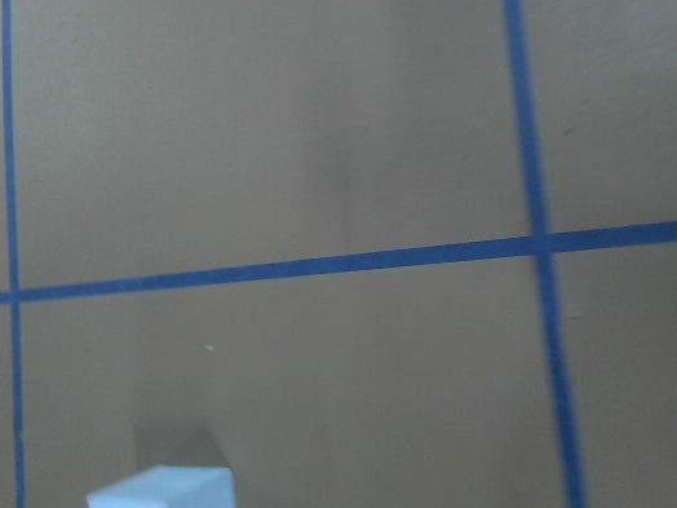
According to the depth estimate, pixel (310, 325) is 36.5 centimetres from the camera.
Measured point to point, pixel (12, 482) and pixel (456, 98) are 43.2 centimetres apart.
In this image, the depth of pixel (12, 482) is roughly 46.9 centimetres.
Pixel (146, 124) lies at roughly 42.5 centimetres from the camera.
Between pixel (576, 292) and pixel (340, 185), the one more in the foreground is pixel (576, 292).
